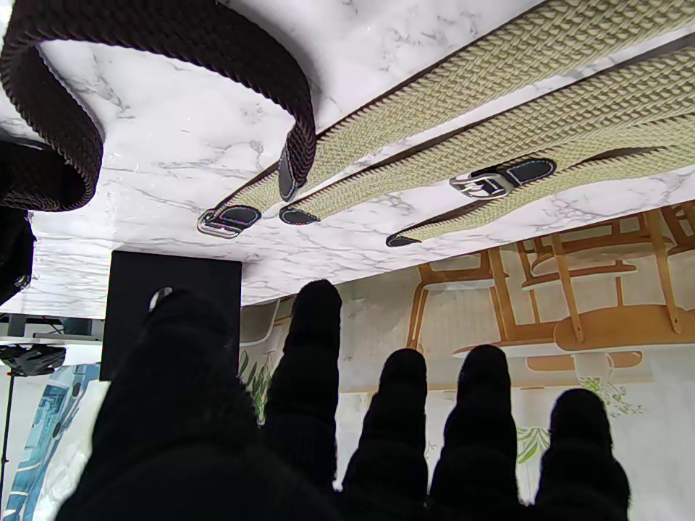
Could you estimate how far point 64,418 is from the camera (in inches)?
102.65

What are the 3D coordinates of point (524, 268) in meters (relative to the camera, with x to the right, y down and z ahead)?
(0.287, 0.014, 0.620)

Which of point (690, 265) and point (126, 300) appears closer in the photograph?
point (126, 300)

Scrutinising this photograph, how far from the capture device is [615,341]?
0.524 meters

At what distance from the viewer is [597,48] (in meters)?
0.175

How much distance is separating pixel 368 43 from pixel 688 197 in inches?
14.13

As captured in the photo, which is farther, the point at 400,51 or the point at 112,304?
the point at 112,304

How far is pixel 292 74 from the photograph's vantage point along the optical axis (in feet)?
0.639

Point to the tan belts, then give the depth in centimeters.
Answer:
[572, 93], 21.1 centimeters

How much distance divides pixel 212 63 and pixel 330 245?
1.022 ft

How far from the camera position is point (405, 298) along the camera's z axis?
0.719m

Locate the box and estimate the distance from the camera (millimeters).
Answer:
[195,273], 495 millimeters

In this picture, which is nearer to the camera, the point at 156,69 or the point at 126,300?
the point at 156,69

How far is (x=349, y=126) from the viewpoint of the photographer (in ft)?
0.804

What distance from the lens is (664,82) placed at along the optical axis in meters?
0.194

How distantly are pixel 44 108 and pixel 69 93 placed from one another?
0.017 m

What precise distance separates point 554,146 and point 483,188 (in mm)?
72

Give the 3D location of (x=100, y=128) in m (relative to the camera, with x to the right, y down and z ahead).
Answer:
(-0.146, -0.078, 0.249)

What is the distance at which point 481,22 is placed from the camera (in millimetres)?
175
